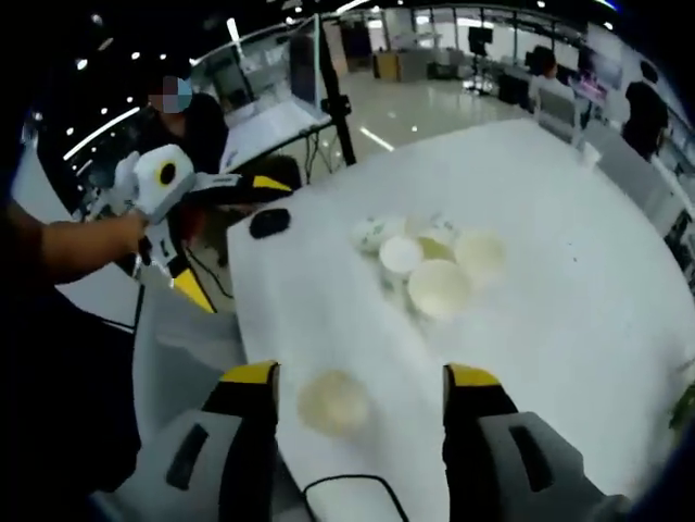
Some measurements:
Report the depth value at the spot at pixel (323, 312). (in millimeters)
about 346mm
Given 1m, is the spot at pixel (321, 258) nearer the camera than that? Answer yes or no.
yes
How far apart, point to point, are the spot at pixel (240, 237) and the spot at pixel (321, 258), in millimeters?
about 224mm
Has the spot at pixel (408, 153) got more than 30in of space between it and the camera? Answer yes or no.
no
